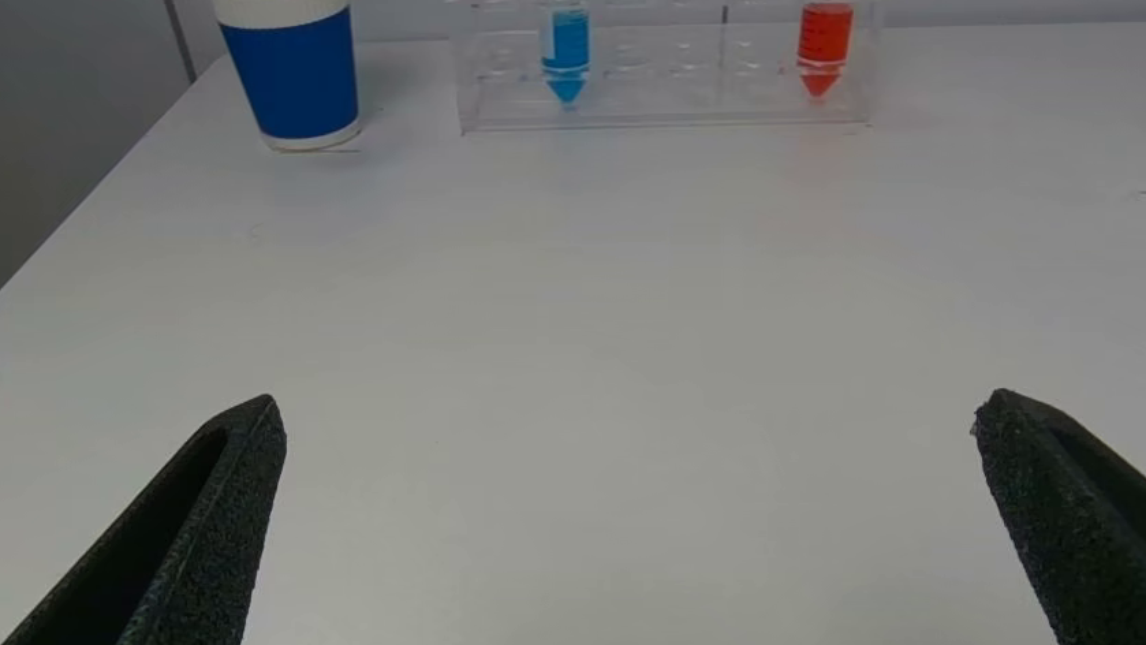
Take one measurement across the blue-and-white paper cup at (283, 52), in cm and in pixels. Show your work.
Actual span: about 6.4 cm
Edge pixels: (232, 57), (352, 47)
Apparent span = sqrt((352 - 232)^2 + (57 - 47)^2) = 120 px
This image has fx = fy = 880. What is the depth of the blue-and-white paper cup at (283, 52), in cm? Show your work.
Distance = focal length * actual span / apparent span = 880 * 6.4 / 120 = 46.9 cm
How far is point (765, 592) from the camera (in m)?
0.261
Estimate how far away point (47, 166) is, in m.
0.792
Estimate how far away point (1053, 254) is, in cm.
39.1
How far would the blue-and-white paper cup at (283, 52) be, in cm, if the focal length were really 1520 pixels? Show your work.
Distance = focal length * actual span / apparent span = 1520 * 6.4 / 120 = 81.1 cm
